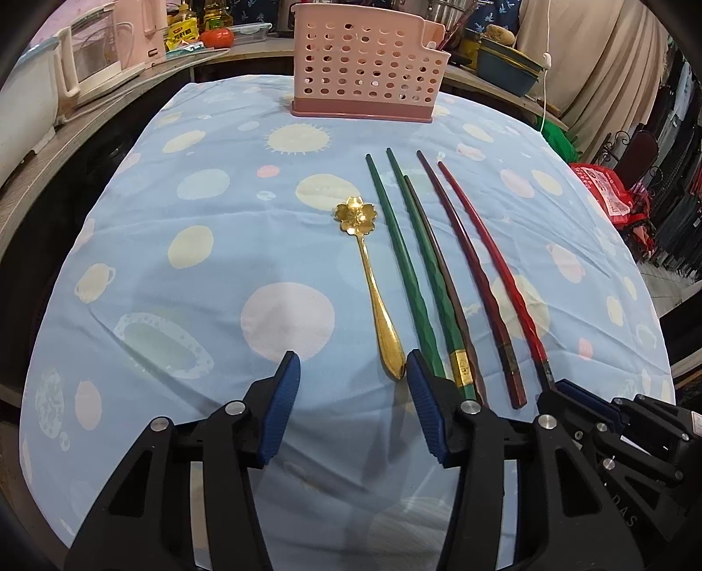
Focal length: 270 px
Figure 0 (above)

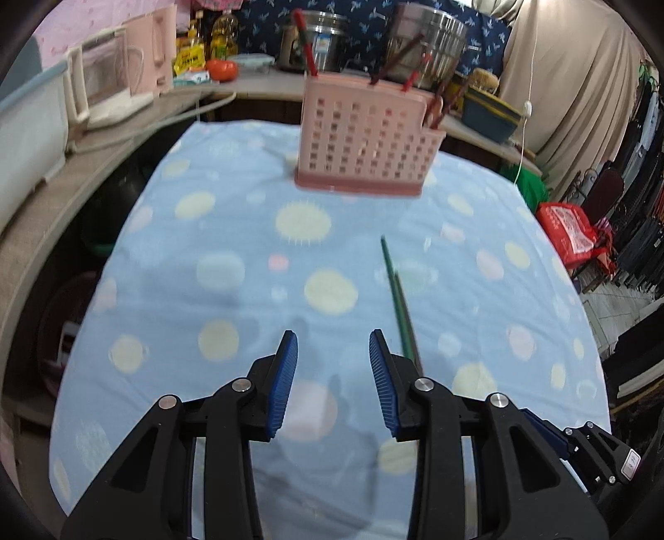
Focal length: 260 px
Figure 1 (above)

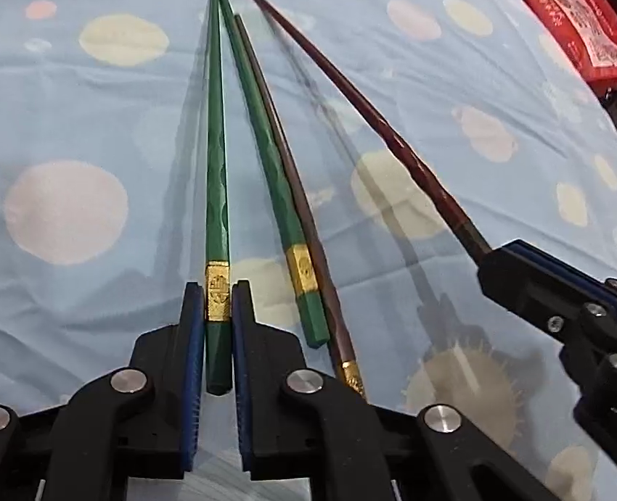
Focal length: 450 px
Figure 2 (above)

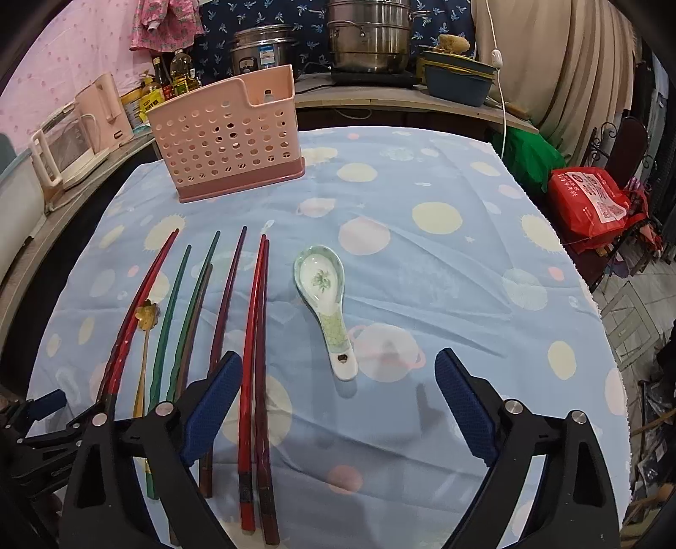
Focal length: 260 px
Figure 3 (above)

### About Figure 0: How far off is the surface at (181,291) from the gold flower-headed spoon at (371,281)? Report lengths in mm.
Around 114 mm

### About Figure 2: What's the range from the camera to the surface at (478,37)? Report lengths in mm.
Around 329 mm

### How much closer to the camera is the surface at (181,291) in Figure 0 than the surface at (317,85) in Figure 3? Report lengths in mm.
527 mm

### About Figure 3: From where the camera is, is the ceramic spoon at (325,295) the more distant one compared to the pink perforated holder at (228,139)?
No

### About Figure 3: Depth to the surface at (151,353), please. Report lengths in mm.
Around 170 mm

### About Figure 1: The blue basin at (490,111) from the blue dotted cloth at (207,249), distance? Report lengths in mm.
Around 840 mm

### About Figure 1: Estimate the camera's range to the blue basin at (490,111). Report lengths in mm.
Around 566 mm

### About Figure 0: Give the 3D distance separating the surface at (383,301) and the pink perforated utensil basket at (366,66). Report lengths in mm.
Around 266 mm

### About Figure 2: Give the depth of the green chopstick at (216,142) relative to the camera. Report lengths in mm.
Around 183 mm

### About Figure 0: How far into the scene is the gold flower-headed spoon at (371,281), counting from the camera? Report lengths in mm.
Around 156 mm

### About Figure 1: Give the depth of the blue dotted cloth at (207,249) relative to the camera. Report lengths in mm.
Around 238 mm

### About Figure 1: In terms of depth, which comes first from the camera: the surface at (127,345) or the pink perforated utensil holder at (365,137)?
The surface at (127,345)

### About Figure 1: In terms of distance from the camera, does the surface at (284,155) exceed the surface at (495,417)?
Yes

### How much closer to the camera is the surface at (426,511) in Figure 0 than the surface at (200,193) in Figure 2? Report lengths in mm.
87 mm

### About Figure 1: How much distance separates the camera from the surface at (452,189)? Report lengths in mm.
Around 392 mm

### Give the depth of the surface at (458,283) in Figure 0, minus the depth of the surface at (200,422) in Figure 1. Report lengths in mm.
101 mm

